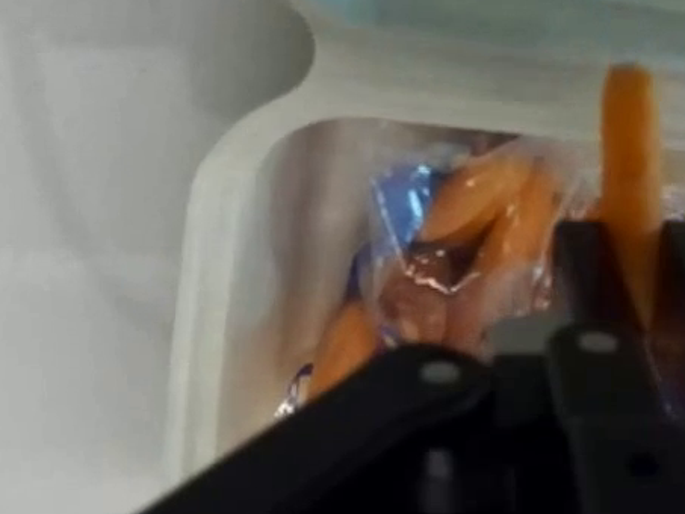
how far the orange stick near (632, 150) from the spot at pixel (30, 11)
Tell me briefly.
Close to 12.0 centimetres.

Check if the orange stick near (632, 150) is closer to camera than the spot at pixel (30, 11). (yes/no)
Yes.

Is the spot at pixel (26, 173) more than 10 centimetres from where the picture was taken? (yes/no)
Yes.

